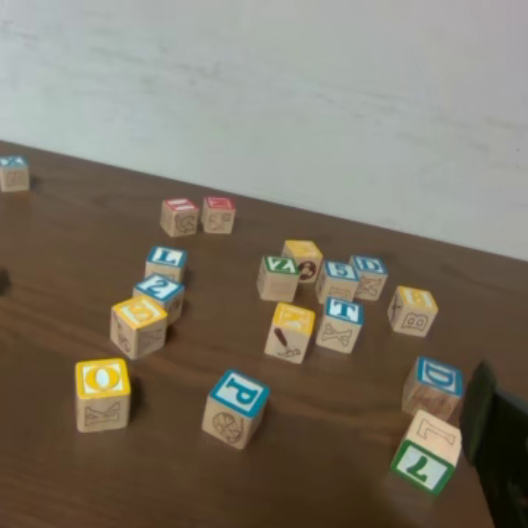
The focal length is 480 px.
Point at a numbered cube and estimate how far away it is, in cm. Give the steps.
Location: (431, 445)
Endpoints: (414, 483), (444, 422)
Apparent size = sqrt((444 - 414)^2 + (483 - 422)^2) = 68 px
Physical size: about 4.1 cm
Depth = focal length * physical size / apparent size = 480 * 4.1 / 68 = 28.9 cm
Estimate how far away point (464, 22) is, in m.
0.487
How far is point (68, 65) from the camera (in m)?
0.590
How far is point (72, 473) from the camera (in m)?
0.258
